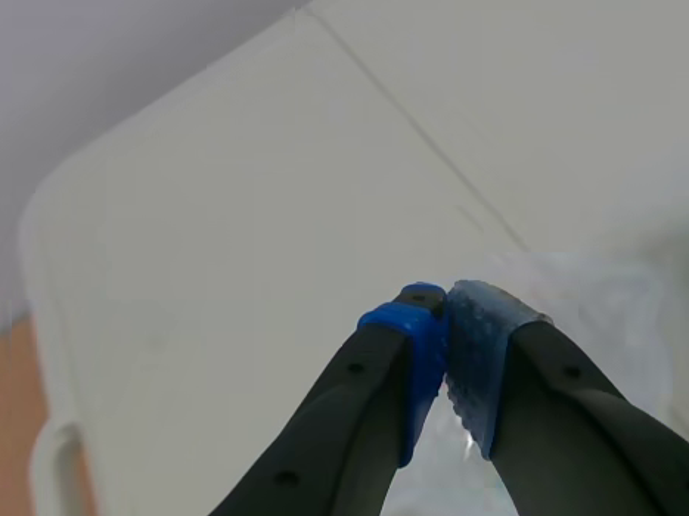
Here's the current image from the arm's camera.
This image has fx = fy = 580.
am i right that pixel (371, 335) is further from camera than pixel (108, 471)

No.

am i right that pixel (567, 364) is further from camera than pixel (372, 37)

No.

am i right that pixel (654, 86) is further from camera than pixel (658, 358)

Yes.

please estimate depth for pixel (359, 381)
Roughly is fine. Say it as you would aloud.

Seventy-nine millimetres.

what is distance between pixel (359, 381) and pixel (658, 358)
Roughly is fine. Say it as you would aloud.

Two hundred twelve millimetres.

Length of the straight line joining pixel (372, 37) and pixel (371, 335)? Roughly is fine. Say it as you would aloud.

Three hundred sixty-nine millimetres.

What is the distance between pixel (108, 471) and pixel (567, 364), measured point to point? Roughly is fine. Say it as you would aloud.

Two hundred ninety-six millimetres.

